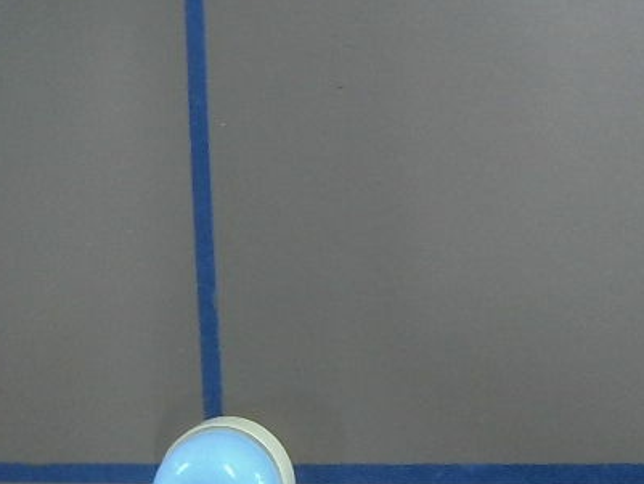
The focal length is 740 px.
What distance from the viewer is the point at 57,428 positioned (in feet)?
1.252

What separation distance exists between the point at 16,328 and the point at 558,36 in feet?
0.982

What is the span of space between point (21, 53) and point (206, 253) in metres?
0.143

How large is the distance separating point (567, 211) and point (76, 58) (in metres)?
0.255

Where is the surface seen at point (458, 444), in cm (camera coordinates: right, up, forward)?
(6.2, -9.1, 33.8)

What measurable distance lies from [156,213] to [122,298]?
0.045 meters

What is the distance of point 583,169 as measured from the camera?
328mm

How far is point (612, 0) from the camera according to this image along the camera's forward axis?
32.5cm

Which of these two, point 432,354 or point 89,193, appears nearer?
point 432,354

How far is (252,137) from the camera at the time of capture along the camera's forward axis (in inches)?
14.26

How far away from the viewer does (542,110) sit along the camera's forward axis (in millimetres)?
332

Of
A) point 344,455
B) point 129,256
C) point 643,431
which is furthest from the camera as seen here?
point 129,256

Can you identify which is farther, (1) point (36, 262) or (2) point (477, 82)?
(1) point (36, 262)

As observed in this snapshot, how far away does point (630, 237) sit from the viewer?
32.3 centimetres

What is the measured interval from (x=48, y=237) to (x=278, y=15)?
15.9cm

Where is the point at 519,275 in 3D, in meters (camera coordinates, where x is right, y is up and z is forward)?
(0.090, -0.016, 0.333)

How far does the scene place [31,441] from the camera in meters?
0.384

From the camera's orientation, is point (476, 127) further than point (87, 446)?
No

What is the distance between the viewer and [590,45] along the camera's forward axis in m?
0.327

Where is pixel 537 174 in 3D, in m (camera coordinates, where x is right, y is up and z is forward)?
(0.099, 0.031, 0.332)

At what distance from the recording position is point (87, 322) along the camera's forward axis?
1.244 feet

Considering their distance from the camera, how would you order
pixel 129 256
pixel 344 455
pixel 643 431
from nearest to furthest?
pixel 643 431 → pixel 344 455 → pixel 129 256

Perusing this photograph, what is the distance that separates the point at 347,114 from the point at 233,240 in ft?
0.268
